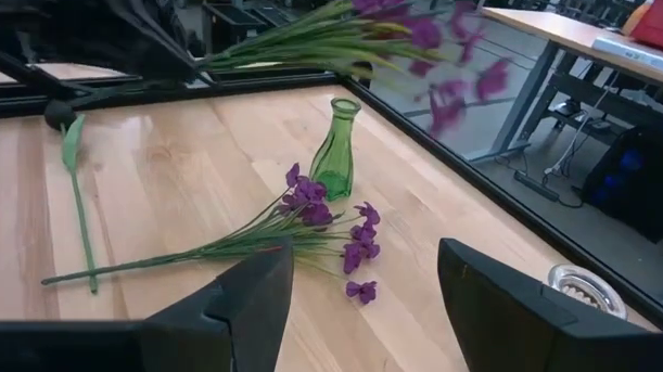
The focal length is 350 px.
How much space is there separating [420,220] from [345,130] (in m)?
0.16

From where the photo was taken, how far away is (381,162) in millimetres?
568

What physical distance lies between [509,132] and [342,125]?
226.3 centimetres

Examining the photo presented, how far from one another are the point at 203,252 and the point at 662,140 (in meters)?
2.50

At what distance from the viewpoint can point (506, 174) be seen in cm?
228.2

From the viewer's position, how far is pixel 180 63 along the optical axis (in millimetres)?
249

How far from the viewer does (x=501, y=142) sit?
237.2 cm

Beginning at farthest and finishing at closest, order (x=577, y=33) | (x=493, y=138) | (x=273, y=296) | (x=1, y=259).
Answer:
(x=493, y=138)
(x=577, y=33)
(x=1, y=259)
(x=273, y=296)

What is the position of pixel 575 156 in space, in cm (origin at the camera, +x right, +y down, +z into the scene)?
(181.2, -21.7, 255.7)

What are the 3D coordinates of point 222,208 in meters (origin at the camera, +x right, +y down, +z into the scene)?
(-0.131, 0.028, 0.425)

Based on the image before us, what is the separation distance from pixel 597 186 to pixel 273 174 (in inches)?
95.16

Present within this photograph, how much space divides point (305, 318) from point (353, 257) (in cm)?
8.5

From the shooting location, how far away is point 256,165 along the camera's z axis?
1.653ft

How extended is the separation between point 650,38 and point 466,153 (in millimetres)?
1125

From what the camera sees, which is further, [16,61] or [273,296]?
[16,61]

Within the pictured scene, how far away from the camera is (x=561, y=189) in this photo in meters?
2.26

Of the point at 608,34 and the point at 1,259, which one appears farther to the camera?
the point at 608,34

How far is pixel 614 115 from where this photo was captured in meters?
2.14

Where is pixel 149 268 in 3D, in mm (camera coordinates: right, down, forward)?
(-180, 81, 345)

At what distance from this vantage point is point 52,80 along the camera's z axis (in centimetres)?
49.7

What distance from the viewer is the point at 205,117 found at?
580 mm

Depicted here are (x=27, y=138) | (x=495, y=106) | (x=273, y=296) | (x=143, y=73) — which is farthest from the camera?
(x=495, y=106)

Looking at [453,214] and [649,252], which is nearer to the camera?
[453,214]
